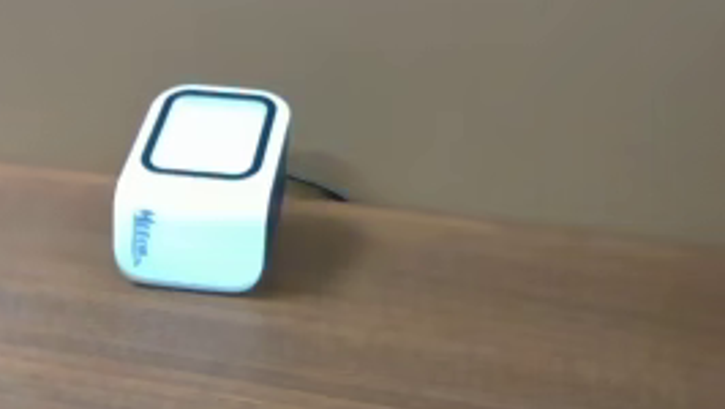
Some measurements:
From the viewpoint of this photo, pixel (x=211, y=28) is 24 in away.
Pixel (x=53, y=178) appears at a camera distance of 26 in.
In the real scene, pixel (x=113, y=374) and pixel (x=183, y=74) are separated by 11 in, point to point.
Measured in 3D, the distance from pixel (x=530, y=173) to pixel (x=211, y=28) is 10 in.
